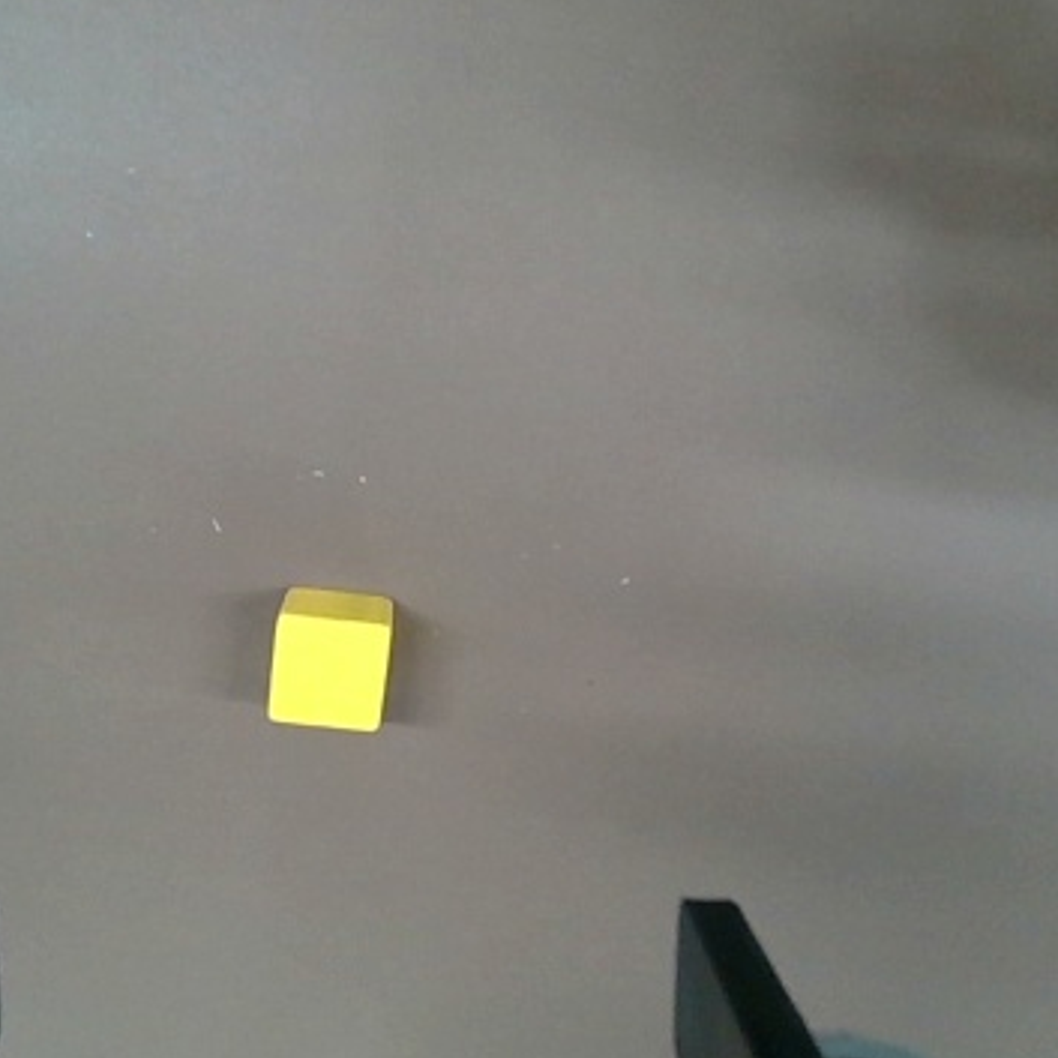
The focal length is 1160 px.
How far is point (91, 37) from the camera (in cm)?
50.7
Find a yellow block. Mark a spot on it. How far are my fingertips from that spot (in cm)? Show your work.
Where the fingertips would meet: at (347, 927), depth: about 16.4 cm
Yellow block: at (334, 633), depth: about 49.8 cm
Ahead = object depth - fingertip depth = 49.8 - 16.4 = 33.4 cm
Right of the fingertips: about -2.8 cm
Down from the fingertips: about -0.5 cm
Straight-line distance = sqrt(ahead^2 + right^2 + down^2) = sqrt(33.4^2 + (-2.8)^2 + (-0.5)^2) = 33.5 cm
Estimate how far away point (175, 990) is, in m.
0.59
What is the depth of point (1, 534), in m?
0.55
